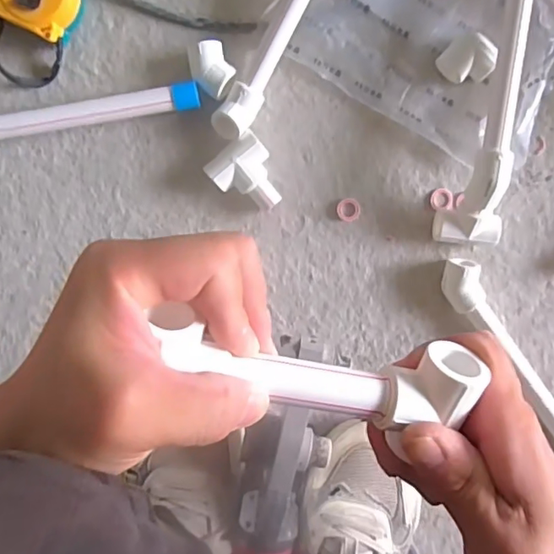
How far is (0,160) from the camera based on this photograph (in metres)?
0.488

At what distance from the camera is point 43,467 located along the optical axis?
162mm

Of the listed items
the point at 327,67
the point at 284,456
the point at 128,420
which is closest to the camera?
the point at 128,420

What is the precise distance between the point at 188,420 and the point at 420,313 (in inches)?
14.13

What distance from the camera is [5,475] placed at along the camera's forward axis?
0.472 ft

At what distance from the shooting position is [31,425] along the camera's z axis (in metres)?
0.194

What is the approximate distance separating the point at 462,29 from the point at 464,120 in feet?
0.258

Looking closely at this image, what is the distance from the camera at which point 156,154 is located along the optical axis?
0.487 metres

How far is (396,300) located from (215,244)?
33.4 centimetres

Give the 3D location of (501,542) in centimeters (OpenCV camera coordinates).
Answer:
(9.1, 10.7, 21.6)

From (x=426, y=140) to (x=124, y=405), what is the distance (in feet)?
1.280

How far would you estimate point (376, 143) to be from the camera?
0.483 m

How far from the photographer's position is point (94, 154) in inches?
19.17

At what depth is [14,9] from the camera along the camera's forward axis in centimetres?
43.6

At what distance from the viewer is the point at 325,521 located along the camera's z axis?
47.1 centimetres

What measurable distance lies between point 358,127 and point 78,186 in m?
0.261

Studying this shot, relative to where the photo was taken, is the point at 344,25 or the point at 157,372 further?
the point at 344,25

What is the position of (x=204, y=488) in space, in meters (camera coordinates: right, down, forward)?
(-0.062, 0.182, 0.466)

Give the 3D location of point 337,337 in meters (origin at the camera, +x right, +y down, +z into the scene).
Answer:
(0.058, 0.058, 0.512)

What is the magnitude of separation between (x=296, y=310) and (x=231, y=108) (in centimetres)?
19.2

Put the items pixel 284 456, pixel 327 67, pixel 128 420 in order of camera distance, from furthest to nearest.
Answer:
1. pixel 327 67
2. pixel 284 456
3. pixel 128 420

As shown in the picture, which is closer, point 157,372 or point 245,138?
point 157,372

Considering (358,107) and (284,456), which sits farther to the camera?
(358,107)
